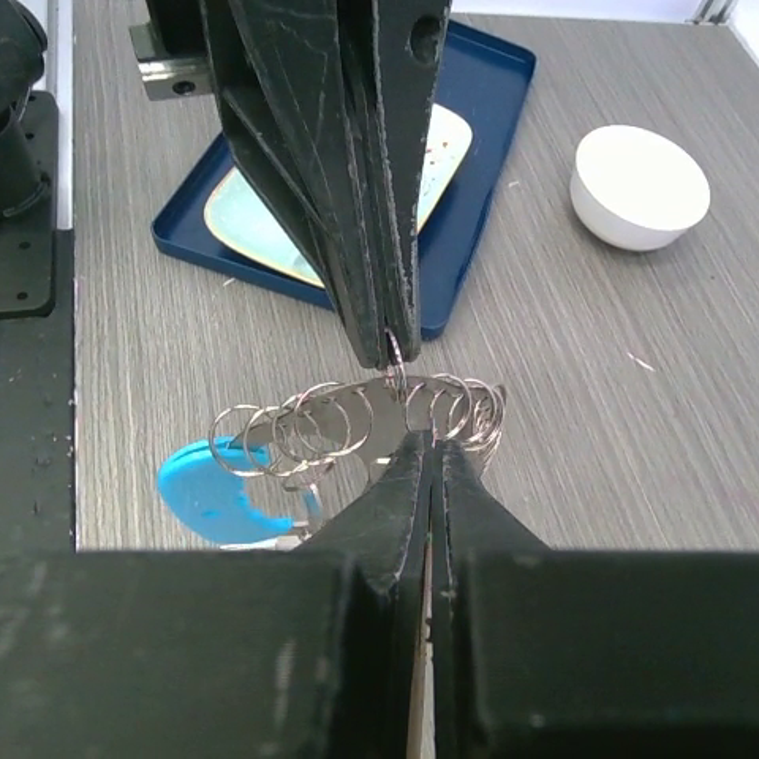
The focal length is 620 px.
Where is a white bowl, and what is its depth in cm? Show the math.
Pixel: (639, 188)
Endpoints: (574, 159), (699, 221)
Span in the image = sqrt((699 - 574)^2 + (221 - 159)^2) = 140 px
Actual span: about 10.6 cm
Distance = focal length * actual span / span in the image = 620 * 10.6 / 140 = 46.9 cm
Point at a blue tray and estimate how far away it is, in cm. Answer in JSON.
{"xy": [476, 92], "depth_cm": 56.6}
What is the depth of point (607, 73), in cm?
62.8
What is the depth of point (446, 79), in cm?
56.6
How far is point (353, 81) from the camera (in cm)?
12.9
